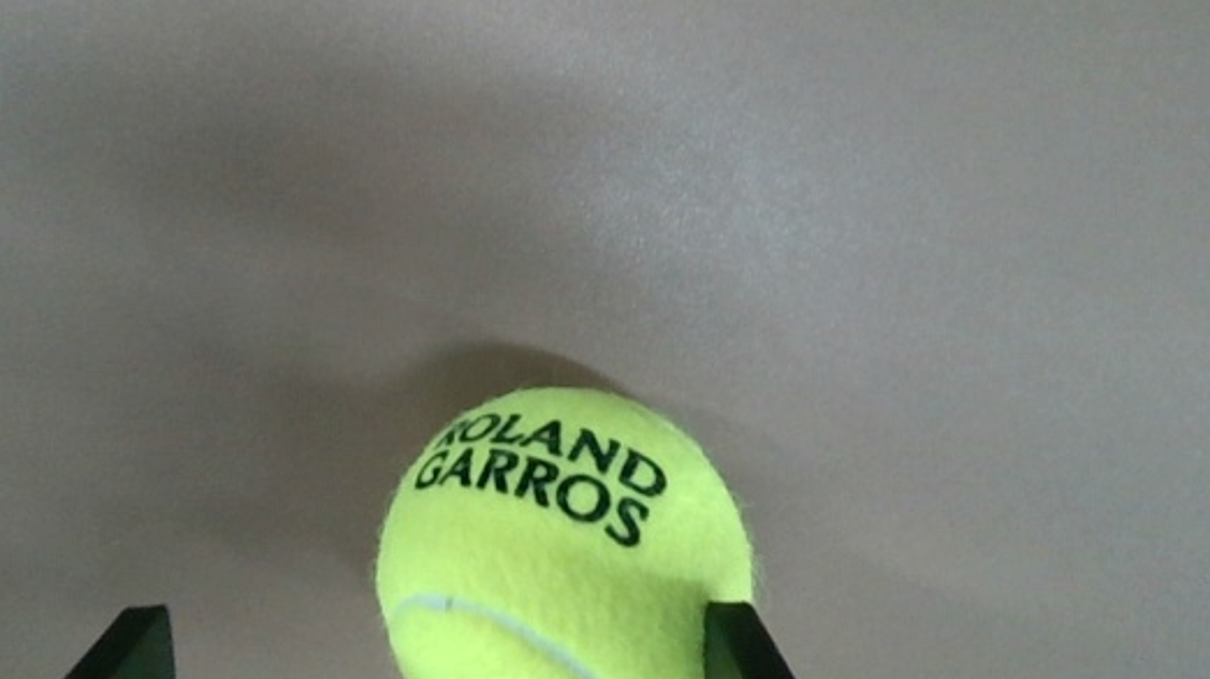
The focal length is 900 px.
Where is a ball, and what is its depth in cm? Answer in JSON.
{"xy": [564, 580], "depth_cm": 13.8}
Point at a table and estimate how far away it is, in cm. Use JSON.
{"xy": [492, 38], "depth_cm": 16.7}
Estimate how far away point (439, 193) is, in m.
0.171
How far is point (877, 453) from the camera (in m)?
0.179
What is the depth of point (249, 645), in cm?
18.4
